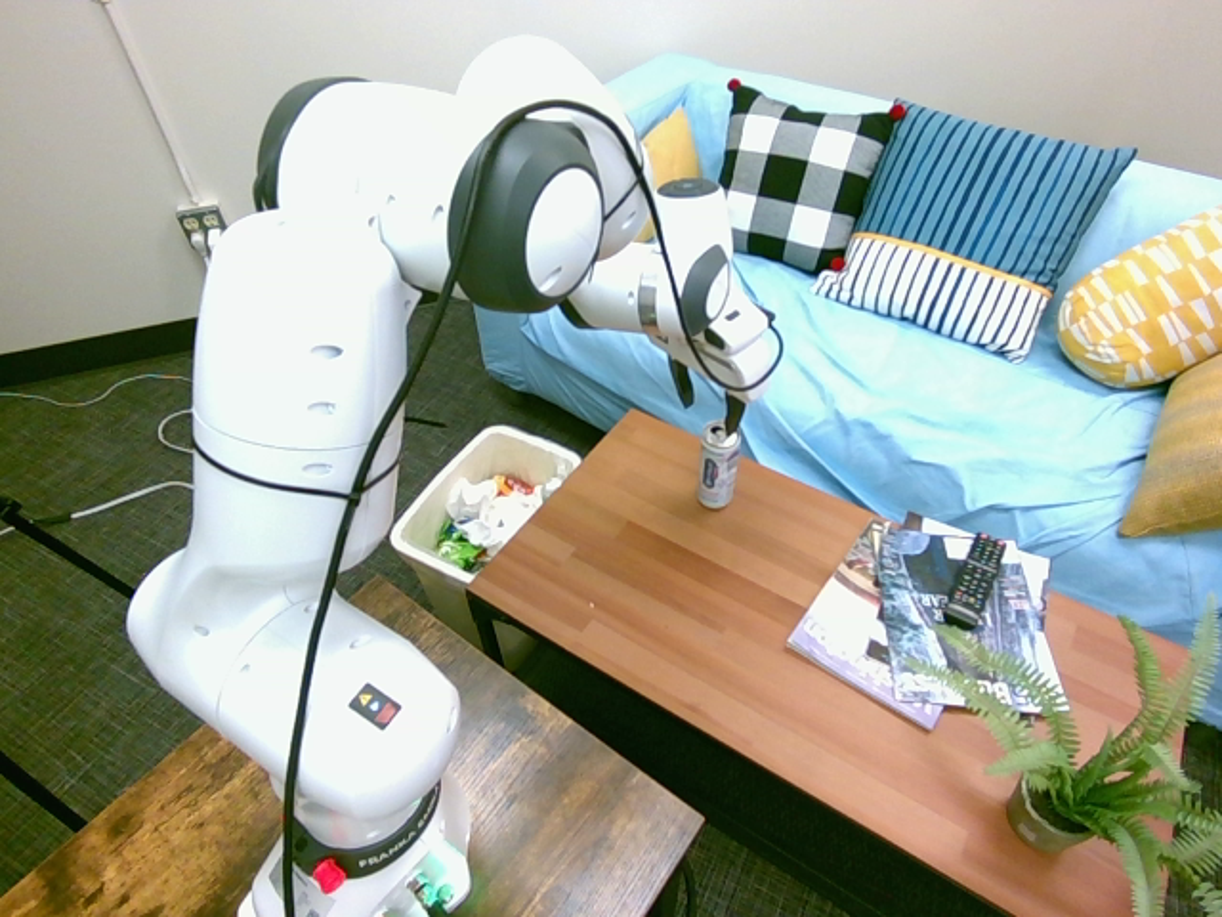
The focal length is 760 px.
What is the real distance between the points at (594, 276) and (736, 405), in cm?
28.3
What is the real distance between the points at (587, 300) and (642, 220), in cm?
22.1
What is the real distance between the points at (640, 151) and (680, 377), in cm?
50.5
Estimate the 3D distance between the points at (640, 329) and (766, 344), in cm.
17.2
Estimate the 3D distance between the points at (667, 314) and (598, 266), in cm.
9.1
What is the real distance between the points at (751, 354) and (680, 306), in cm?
15.4
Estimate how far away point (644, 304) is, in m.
0.785
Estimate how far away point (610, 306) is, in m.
0.804
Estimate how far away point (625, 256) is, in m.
0.795
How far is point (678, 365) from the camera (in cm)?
103.6
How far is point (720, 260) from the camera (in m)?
0.793
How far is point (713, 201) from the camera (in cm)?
79.7
